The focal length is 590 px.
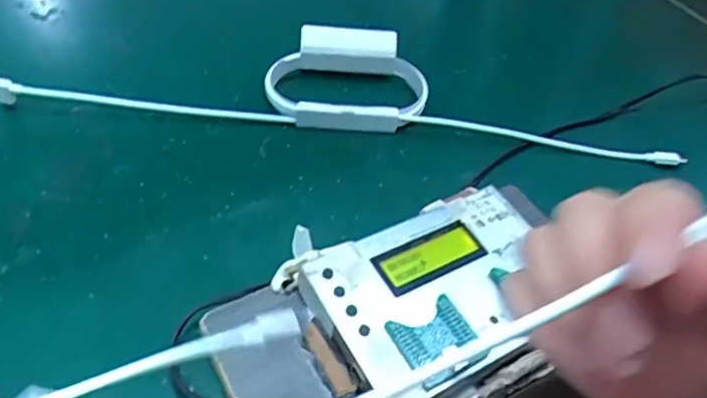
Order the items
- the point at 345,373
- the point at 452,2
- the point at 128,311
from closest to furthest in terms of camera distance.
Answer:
the point at 345,373 → the point at 128,311 → the point at 452,2

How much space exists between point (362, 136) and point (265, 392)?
0.223 meters

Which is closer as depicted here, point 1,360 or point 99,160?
point 1,360

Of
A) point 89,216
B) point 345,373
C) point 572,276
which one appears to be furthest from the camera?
point 89,216

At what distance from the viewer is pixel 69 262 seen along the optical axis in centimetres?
36.8

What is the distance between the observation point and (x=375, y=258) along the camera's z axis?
33.5 cm

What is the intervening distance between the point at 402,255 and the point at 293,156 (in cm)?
14.5

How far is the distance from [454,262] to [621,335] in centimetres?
17.2

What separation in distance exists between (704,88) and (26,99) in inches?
22.50

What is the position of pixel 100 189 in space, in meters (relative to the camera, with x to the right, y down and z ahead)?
(-0.176, -0.007, 0.408)

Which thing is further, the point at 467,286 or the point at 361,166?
the point at 361,166

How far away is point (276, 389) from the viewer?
1.021ft

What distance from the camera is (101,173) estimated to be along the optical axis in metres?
0.417

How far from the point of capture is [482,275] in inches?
13.28

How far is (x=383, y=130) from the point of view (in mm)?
471

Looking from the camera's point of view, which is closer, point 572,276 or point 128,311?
point 572,276

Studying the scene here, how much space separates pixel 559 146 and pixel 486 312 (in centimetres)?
20.5

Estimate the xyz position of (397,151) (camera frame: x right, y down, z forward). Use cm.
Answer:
(3.5, -3.8, 46.4)

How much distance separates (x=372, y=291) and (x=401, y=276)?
0.78 inches

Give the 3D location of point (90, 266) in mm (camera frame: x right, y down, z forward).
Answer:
(-164, 42, 367)

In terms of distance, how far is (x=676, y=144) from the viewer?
2.012 ft

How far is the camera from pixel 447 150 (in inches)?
18.45

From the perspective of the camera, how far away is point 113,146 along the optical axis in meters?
0.434
